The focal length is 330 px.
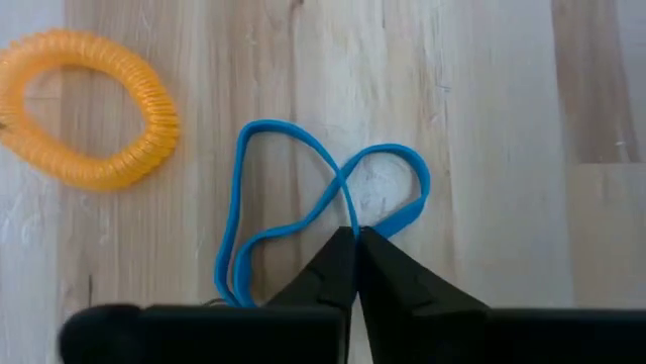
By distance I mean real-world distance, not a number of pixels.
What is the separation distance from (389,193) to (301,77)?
1.84 inches

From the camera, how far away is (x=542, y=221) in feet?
0.36

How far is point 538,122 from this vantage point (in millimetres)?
111

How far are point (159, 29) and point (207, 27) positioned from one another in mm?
15

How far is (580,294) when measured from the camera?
109 mm

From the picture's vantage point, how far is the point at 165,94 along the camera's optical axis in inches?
3.93

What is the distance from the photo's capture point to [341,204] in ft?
0.34

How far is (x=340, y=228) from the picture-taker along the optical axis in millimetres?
104

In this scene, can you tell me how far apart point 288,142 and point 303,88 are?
0.70 inches

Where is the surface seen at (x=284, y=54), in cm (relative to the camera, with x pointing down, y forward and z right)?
(-4.1, 10.5, -1.3)

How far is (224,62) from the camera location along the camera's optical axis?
0.10 m

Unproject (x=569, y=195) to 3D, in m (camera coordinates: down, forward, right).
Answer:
(0.004, 0.110, 0.084)

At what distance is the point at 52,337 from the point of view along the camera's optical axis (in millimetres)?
96

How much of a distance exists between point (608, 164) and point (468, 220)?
0.178 feet
